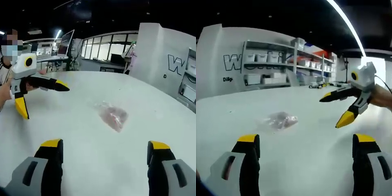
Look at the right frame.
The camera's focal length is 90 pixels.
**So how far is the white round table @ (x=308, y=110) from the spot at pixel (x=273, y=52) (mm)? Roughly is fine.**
2882 millimeters

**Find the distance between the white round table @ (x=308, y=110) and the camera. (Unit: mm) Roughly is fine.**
401 millimeters

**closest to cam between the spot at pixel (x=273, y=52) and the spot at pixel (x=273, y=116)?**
the spot at pixel (x=273, y=116)

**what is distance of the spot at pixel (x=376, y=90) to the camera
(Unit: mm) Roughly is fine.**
167 millimeters

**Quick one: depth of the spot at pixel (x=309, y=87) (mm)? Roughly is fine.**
1188 millimeters

